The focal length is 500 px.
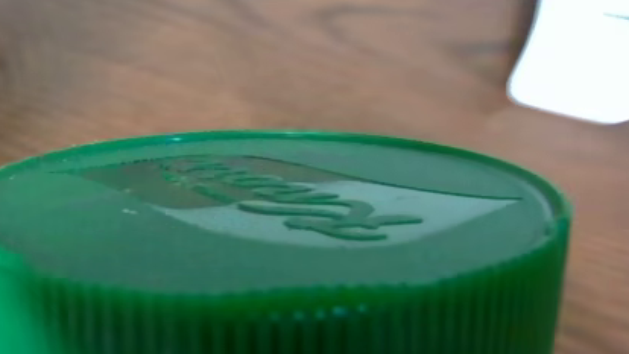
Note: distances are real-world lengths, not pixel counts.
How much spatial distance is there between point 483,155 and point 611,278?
100 millimetres

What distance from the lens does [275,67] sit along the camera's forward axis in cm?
36.7

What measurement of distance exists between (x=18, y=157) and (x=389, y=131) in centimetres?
24.5

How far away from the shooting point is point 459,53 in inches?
15.34

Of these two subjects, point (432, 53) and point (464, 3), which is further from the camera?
point (464, 3)

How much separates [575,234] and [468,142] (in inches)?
3.37

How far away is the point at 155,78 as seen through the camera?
0.35 metres

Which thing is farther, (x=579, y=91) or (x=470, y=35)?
(x=470, y=35)

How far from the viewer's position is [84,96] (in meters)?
0.34

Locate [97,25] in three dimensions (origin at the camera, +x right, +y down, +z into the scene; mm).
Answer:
(-169, -119, 378)

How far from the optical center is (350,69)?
37.2 cm

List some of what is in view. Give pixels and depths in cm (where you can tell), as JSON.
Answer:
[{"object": "green ribbed cap", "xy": [256, 272]}, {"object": "scanner", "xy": [611, 29], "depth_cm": 31.8}]

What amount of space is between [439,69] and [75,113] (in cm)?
26.3

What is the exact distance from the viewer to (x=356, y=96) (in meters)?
0.36

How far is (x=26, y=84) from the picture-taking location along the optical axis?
1.113 feet

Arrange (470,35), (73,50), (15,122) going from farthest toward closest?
(470,35) > (73,50) > (15,122)

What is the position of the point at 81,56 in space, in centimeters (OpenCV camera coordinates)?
(-17.4, -9.0, 35.8)

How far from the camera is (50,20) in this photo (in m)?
0.38
